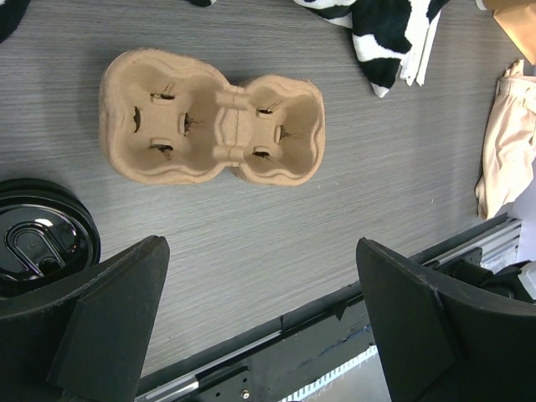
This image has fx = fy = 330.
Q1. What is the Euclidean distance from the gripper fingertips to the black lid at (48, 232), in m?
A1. 0.185

